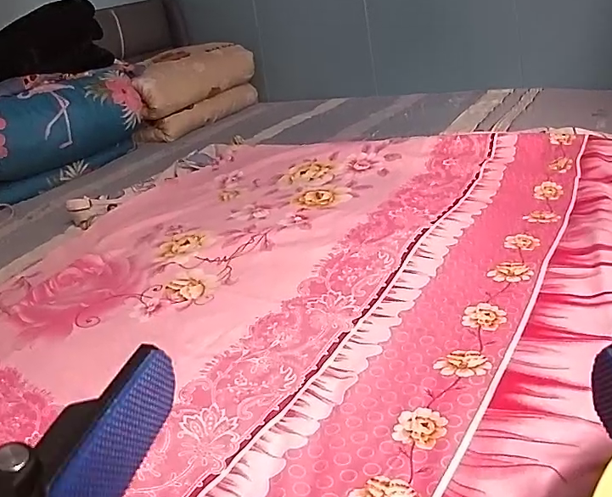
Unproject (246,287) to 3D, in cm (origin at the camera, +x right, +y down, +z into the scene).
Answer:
(-8.9, 5.8, 77.3)

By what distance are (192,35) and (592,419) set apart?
8.700ft

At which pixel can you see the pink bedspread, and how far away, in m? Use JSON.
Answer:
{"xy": [347, 259], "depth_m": 0.759}

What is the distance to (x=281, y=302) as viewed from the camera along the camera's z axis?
0.703 m

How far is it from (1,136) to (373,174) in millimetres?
1177

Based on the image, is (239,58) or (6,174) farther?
(239,58)

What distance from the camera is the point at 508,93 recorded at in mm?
1586

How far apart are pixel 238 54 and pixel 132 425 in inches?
90.93

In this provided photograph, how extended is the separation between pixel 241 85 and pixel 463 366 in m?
2.009

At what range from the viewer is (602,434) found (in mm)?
367

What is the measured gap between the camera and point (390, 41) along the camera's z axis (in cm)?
188.0

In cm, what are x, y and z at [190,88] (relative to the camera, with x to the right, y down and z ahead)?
(-47.8, -63.0, 199.9)

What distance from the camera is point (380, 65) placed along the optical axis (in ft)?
6.422

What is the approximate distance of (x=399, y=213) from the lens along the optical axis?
83.5 cm

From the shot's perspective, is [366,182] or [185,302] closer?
[185,302]

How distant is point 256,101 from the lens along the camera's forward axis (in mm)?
2375

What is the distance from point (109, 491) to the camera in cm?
9.0

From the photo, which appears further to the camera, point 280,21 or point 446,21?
point 280,21
